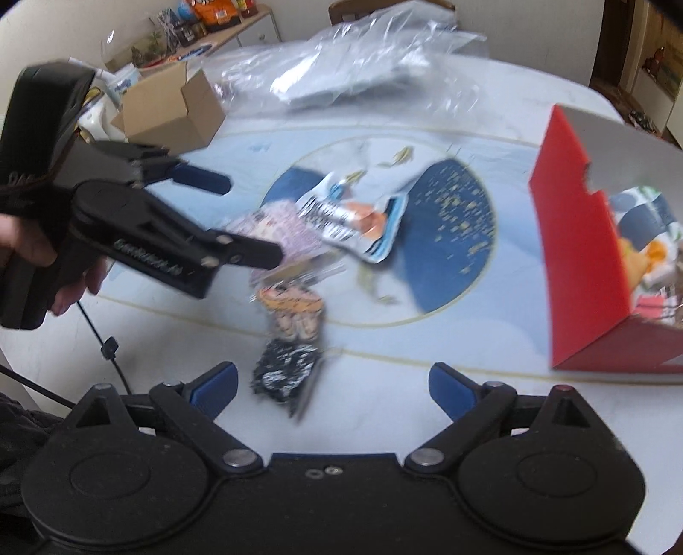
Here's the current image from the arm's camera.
1. Pixel (483, 121) vs pixel (444, 331): is the first one nearer the camera? (Y/N)
N
2. Which is the more distant of pixel (305, 265) and pixel (278, 57)?
pixel (278, 57)
3. Compute the depth of pixel (402, 356) in camera coordinates. (Unit: inches) A rough figure will do.
9 inches
4. How far does pixel (347, 311) sit from pixel (278, 57) (inches)? A rough figure will do.
16 inches
